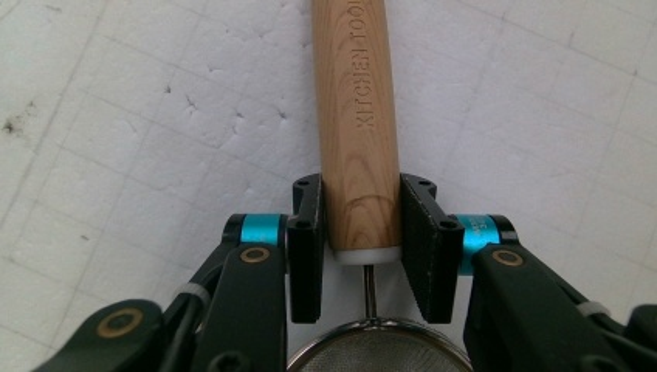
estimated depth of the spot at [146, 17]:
0.112m
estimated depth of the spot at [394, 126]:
0.087m
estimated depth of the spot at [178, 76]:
0.111m
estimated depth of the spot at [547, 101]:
0.113m
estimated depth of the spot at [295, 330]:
0.099m
